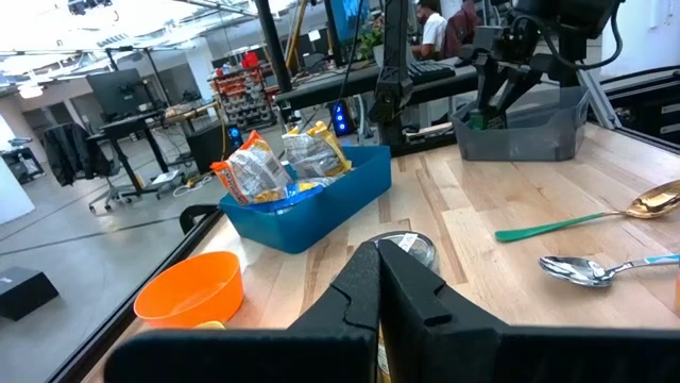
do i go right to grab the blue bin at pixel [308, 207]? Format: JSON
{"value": false}

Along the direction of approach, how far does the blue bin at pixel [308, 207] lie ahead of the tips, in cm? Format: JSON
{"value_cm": 34.1}

